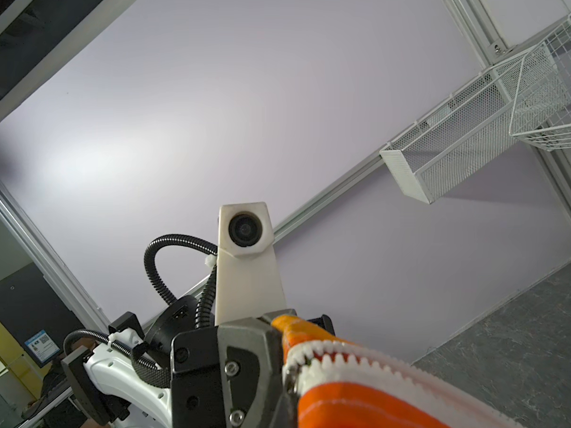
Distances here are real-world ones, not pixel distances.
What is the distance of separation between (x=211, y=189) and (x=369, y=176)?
1.128 ft

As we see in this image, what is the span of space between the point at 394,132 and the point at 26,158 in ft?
2.648

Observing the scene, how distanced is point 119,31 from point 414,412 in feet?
2.711

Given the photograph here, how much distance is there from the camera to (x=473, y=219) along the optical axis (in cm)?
67.5

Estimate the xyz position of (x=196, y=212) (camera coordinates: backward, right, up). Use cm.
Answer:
(-71.6, -19.6, 0.3)

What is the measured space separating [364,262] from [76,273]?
66.3 cm

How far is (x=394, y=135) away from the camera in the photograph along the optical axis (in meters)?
0.665

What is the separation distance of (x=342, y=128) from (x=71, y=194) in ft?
2.017

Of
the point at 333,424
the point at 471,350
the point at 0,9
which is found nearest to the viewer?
the point at 333,424

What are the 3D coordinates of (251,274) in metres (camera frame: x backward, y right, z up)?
(-0.207, -0.021, -0.037)

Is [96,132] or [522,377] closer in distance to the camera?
[522,377]

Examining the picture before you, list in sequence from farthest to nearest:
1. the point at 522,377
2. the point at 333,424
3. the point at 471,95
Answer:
the point at 471,95 → the point at 522,377 → the point at 333,424

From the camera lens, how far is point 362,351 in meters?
0.090

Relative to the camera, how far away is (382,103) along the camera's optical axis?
2.171 ft

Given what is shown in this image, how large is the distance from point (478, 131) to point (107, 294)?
0.821 m

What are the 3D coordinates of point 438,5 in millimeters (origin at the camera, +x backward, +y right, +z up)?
(-635, 306, 387)

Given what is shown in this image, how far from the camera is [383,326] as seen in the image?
71.1 centimetres

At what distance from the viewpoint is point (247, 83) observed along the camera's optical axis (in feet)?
2.233

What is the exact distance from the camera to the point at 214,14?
67.3 centimetres

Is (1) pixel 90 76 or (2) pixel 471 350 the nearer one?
(2) pixel 471 350

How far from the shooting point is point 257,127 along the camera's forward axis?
68.7 cm

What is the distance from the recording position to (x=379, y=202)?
68.7 cm

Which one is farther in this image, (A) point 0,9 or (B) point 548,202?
(A) point 0,9
